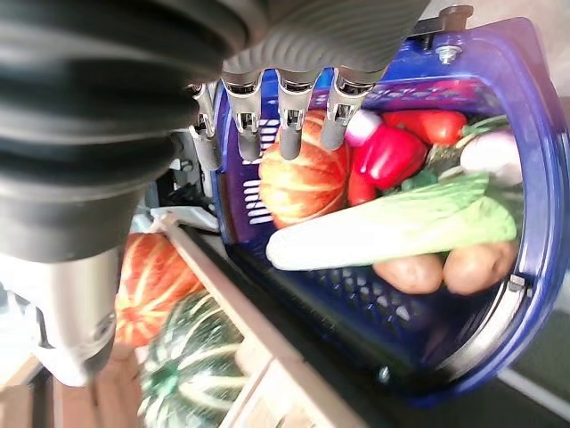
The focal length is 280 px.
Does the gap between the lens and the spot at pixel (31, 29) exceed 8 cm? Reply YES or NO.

NO

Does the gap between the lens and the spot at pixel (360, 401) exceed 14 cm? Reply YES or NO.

YES

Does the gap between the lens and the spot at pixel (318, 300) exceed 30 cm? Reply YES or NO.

YES

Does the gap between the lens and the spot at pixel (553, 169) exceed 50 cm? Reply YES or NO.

NO

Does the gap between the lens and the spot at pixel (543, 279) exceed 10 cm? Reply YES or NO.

YES

